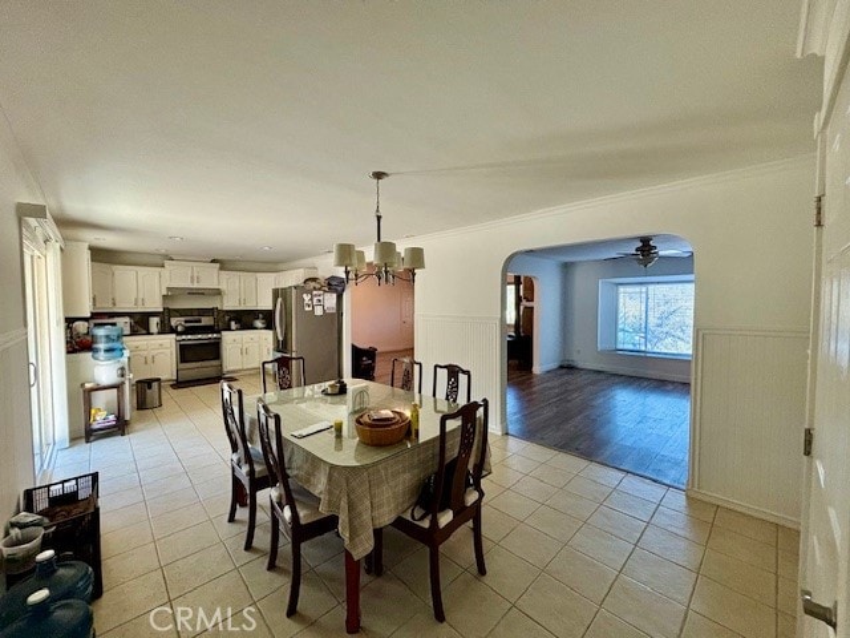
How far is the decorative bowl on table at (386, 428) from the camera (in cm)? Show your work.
Opposite edges: (355, 426), (410, 426)
True size ≈ 29.6 cm
Apparent size = 410 - 355 = 55 px
Focal length ≈ 360 px
Distance = focal length * true size / apparent size = 360 * 29.6 / 55 = 193.7 cm
